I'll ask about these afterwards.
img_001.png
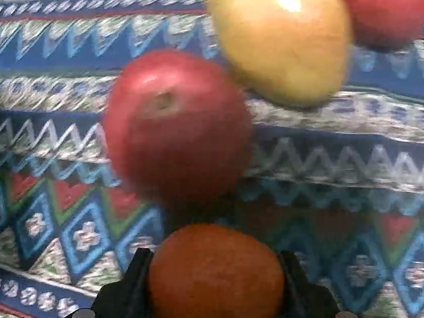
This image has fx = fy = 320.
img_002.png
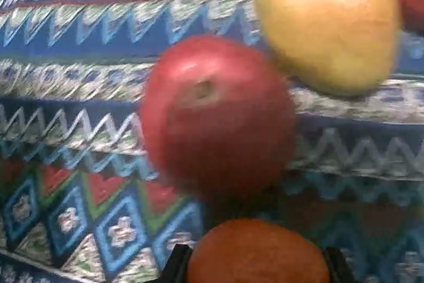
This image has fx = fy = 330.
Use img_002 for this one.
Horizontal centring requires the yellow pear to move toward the left.
